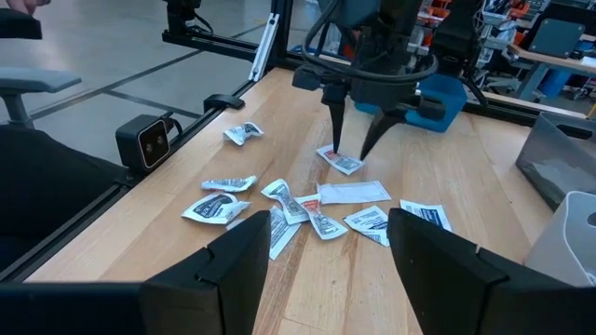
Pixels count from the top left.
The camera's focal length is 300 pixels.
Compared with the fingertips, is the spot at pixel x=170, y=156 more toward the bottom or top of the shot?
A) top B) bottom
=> A)
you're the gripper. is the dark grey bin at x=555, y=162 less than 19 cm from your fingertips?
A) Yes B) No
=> B)
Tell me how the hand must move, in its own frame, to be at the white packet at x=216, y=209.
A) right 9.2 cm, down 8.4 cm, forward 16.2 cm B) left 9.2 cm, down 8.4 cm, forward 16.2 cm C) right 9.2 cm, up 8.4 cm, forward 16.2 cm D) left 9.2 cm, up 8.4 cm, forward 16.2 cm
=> B)
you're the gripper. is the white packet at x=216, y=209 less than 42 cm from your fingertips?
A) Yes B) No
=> A)
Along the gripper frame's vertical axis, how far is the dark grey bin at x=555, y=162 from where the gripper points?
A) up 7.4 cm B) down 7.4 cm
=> B)
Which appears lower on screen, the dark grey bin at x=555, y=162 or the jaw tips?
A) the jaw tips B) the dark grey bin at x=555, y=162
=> A)
